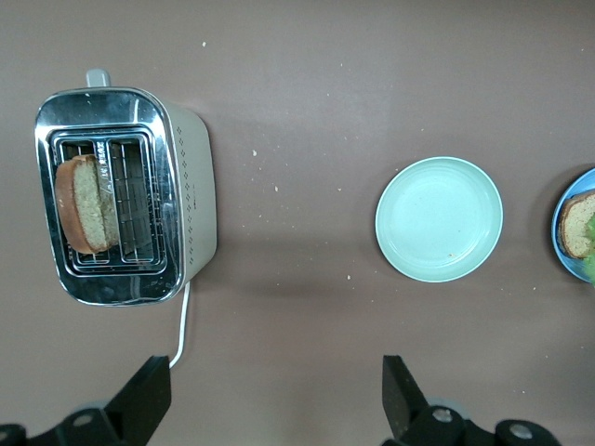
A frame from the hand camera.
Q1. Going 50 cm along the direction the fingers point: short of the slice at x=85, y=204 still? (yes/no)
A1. no

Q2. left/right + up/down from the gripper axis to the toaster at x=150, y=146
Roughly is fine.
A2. 15 cm to the left; 13 cm up

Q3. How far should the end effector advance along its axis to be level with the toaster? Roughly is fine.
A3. 24 cm

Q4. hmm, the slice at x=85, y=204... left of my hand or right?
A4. left

